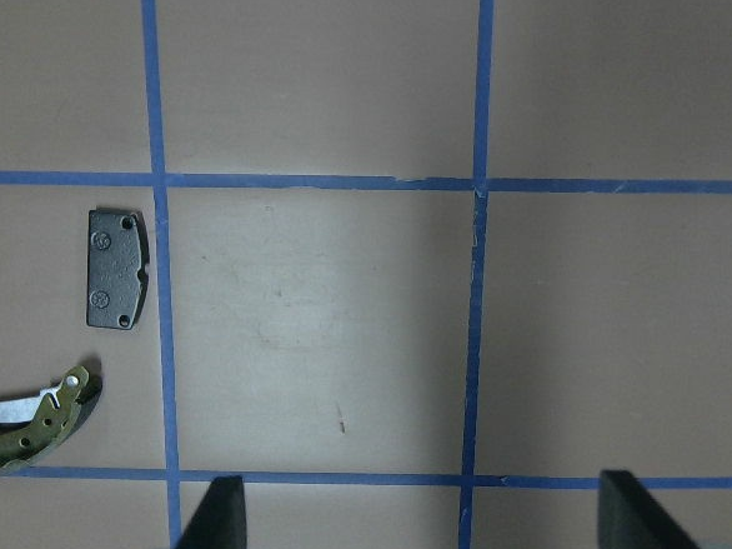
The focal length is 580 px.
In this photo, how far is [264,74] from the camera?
421mm

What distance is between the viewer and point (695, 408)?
45.8 cm

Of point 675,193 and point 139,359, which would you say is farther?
point 139,359

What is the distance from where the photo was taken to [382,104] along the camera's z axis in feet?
1.388

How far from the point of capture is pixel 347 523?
1.580 feet

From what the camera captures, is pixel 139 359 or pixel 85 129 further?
pixel 139 359

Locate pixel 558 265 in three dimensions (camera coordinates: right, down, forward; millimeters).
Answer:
(147, -7, 441)

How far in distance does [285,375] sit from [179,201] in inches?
6.18

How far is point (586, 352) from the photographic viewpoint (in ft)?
1.483

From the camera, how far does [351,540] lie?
484mm

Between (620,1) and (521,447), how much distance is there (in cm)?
34.2

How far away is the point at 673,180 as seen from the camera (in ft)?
1.403

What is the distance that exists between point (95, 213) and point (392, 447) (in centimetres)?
29.2

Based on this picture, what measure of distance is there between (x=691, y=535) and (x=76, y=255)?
1.793 ft

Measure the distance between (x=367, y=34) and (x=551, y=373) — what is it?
0.291m

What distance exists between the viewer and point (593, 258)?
0.439 meters

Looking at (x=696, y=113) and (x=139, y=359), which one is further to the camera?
(x=139, y=359)

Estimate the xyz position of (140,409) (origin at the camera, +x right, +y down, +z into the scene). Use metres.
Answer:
(-0.182, 0.109, 0.468)

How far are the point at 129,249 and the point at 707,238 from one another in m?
0.435

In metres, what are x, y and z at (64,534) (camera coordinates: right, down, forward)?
(-0.254, 0.219, 0.489)

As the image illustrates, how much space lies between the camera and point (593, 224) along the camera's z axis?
435mm
